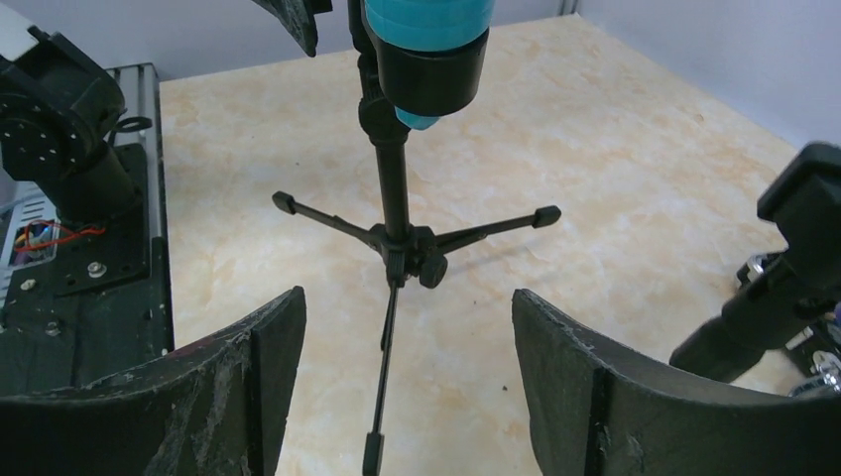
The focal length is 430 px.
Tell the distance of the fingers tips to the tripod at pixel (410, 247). 3.8 inches
